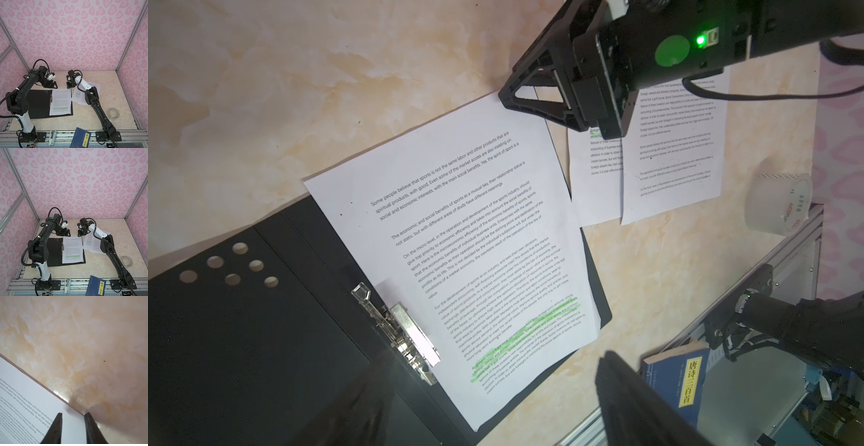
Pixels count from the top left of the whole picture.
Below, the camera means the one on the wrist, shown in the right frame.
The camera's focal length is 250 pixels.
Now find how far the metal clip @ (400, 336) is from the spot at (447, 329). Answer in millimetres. Around 45 millimetres.
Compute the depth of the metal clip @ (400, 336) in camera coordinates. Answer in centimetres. Around 22.9 centimetres.
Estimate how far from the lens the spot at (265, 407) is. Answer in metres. Around 0.198 metres.
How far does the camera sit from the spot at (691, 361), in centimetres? Around 41.3 centimetres.
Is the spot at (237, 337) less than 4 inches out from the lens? No.
